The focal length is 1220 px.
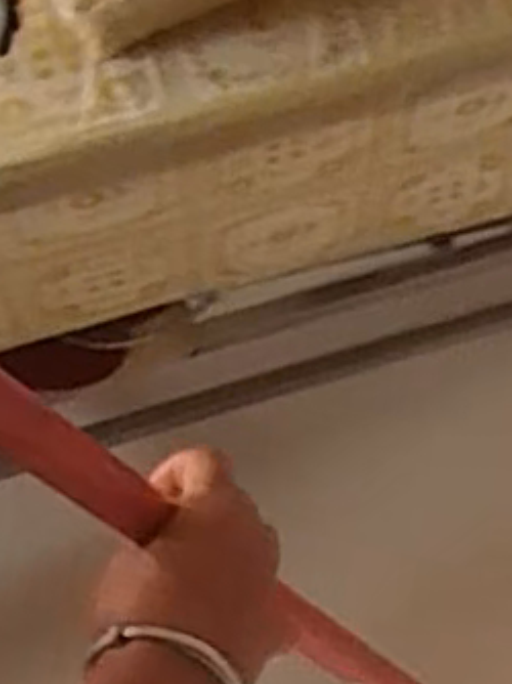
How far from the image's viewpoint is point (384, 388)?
1483 mm

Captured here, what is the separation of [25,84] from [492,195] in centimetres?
35.8

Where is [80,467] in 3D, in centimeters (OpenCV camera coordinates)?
(-6.1, 4.3, 44.3)

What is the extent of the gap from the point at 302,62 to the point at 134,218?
0.15 metres

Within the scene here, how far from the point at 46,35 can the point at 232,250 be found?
0.673ft

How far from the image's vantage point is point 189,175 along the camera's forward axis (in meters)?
0.74

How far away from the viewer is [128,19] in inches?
27.24

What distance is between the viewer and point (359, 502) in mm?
1482

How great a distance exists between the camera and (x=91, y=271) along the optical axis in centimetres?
81.3

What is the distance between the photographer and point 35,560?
124.4cm

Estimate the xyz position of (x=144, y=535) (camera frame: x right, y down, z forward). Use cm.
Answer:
(-4.2, 7.2, 47.9)

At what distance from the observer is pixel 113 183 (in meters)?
0.72

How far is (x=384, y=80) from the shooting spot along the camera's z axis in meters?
0.71

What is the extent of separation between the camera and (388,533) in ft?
4.83

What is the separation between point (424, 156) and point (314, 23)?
135mm

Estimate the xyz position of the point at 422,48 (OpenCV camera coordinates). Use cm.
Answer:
(9.8, -17.2, 70.0)
